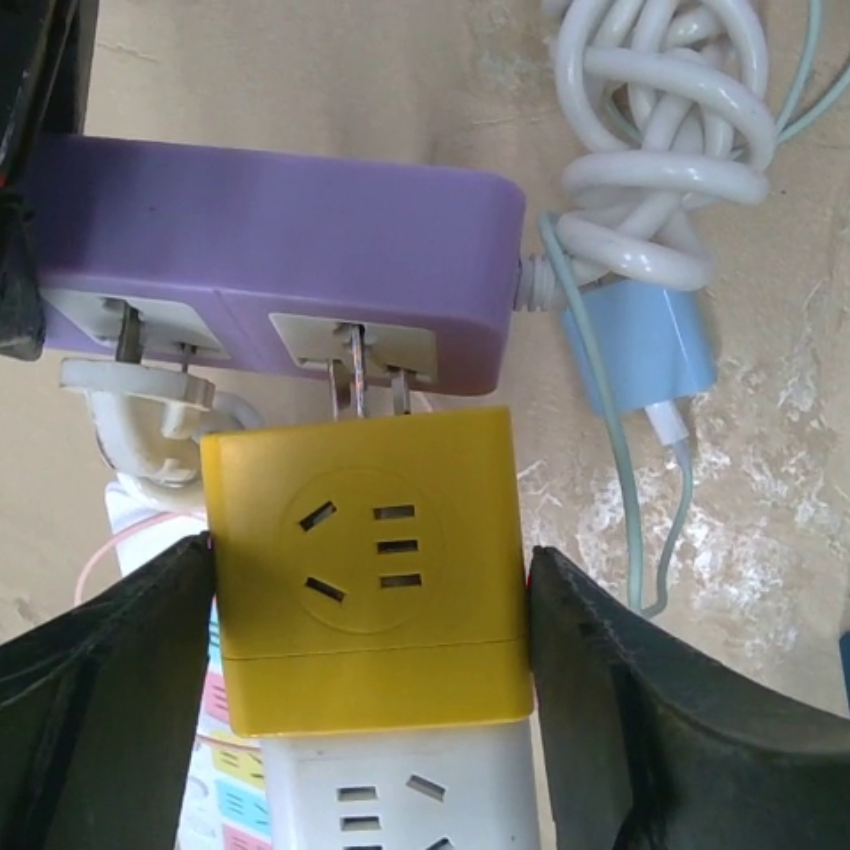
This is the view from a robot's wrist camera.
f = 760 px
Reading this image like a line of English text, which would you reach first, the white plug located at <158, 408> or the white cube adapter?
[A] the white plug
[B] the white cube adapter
A
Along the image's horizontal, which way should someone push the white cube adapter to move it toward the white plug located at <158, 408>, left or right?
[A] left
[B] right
A
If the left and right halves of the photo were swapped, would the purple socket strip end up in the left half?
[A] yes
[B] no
B
